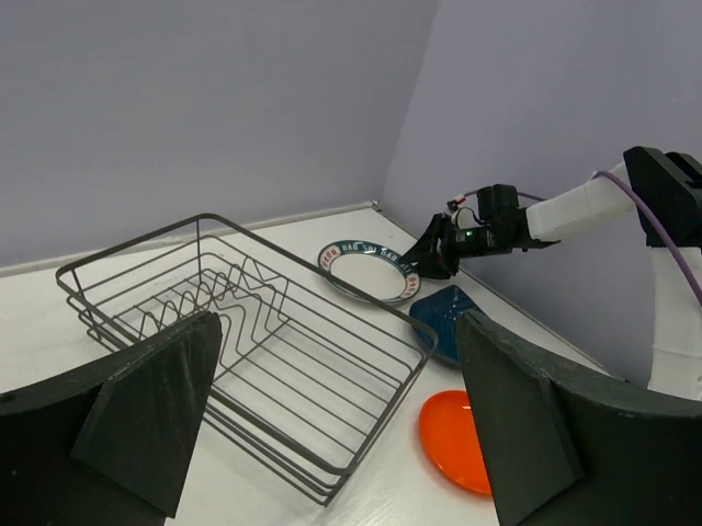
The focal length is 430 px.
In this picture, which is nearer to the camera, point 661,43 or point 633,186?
point 633,186

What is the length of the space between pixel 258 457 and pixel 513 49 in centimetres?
82.2

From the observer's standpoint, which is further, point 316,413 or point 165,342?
point 316,413

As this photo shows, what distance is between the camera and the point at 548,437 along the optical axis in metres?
0.08

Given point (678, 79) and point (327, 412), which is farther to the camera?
point (678, 79)

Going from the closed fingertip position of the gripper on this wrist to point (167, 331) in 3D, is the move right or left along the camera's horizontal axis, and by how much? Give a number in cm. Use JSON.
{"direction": "left", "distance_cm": 4.6}

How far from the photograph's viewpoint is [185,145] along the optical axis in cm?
71.2

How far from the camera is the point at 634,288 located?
0.75 m

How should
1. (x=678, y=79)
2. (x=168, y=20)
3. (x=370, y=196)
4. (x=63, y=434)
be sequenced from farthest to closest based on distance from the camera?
(x=370, y=196) > (x=678, y=79) > (x=168, y=20) > (x=63, y=434)

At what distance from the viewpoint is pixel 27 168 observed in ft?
1.91

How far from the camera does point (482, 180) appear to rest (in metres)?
0.92

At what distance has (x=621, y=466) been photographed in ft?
0.19

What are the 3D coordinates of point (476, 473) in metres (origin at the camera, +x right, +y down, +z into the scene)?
(0.148, 0.247, 0.514)

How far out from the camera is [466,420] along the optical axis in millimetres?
582

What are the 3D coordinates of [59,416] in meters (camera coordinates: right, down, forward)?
(-0.049, 0.024, 0.070)

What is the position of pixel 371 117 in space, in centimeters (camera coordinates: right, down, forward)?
(3.8, -34.0, 96.0)

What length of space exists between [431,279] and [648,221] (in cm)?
43.2

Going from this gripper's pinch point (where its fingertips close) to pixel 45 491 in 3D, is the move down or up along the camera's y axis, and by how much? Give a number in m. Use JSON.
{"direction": "down", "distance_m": 0.019}

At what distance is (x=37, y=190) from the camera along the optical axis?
60.5 cm

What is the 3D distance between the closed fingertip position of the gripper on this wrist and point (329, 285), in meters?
0.62

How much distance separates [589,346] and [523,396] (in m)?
0.86

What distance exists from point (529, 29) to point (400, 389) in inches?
27.32

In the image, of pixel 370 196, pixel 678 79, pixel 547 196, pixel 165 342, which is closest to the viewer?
pixel 165 342

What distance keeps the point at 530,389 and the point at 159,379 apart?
0.282 feet

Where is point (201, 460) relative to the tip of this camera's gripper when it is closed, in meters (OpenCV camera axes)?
(-0.157, 0.187, 0.303)

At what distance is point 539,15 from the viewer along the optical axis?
76.6 centimetres

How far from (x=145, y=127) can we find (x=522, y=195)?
0.69 m
